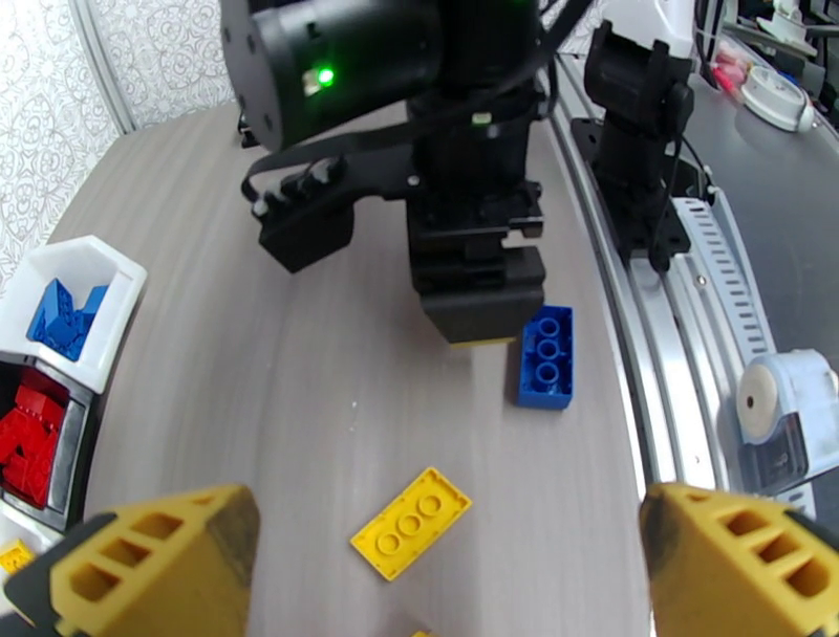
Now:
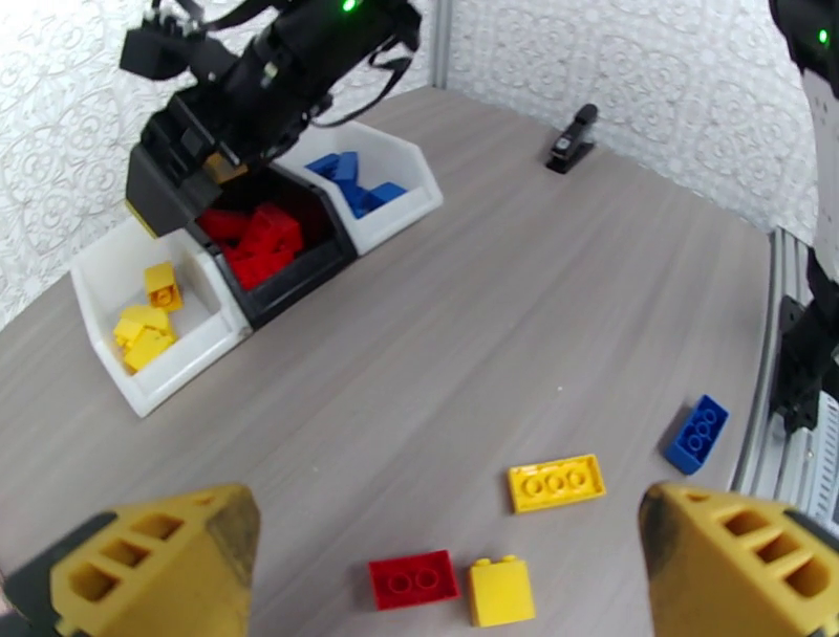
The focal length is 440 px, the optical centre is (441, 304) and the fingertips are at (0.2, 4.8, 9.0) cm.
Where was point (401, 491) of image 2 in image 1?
[274, 617]
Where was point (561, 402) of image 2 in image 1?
[365, 420]
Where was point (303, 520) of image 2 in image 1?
out of view
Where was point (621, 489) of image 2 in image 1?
[491, 479]
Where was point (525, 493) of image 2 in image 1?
[385, 556]
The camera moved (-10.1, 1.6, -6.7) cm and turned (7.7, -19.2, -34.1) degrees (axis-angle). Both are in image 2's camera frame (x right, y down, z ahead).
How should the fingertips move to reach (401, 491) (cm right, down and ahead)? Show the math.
Match in image 1: (274, 617)
Lens distortion: too large to triangulate
Depth by eye ≈ 27.3 cm
Right of the camera ≈ -2.7 cm
Down from the camera ≈ 12.5 cm
Offset = (right, down, depth) - fingertips = (-2.7, 12.5, 27.3) - (0.2, 4.8, 9.0) = (-2.9, 7.7, 18.3) cm
Is that point where the fingertips would close? no
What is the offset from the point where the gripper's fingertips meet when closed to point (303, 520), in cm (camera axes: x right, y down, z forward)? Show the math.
Match in image 1: out of view, so can't triangulate
Depth by eye ≈ 25.1 cm
Right of the camera ≈ -9.1 cm
Down from the camera ≈ 14.2 cm
Offset = (right, down, depth) - fingertips = (-9.1, 14.2, 25.1) - (0.2, 4.8, 9.0) = (-9.3, 9.4, 16.1) cm
Is that point where the fingertips would close? no
